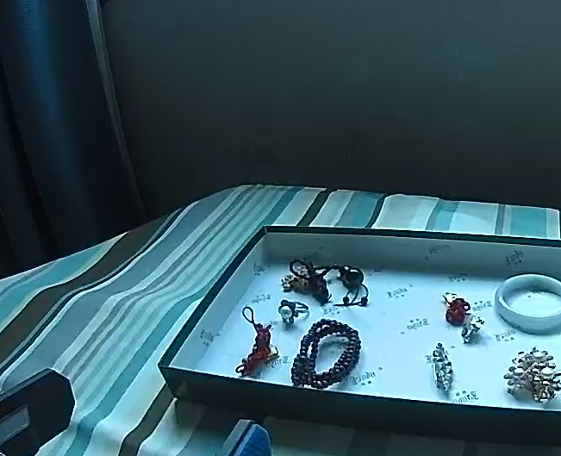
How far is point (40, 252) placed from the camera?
0.94 metres

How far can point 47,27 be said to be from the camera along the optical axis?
2.737 feet

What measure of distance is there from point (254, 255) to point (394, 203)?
0.21 metres

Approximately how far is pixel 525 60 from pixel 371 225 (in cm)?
37.5

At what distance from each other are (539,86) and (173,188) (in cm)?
75.0

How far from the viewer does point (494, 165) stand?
0.81m

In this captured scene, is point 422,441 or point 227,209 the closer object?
point 422,441

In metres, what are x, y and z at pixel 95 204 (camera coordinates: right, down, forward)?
(-0.367, -0.052, 0.992)

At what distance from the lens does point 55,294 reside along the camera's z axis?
1.916 ft

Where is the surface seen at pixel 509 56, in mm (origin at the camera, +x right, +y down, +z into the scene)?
(331, -271, 722)

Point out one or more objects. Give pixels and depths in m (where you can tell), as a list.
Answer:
- white bangle (534, 302)
- shallow dark-rimmed tray (386, 415): 0.317 m
- red knot charm (257, 356): 0.403 m
- gold cluster brooch (534, 376): 0.321 m
- dark bead bracelet (326, 352)

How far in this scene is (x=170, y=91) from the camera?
3.336ft

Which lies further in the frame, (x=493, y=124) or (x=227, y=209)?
(x=493, y=124)

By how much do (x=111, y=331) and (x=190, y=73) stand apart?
0.62 metres

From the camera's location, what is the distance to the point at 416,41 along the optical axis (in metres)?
0.78

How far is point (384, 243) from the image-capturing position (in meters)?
0.50

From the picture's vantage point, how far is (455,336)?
0.39 meters

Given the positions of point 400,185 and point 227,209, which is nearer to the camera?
point 227,209
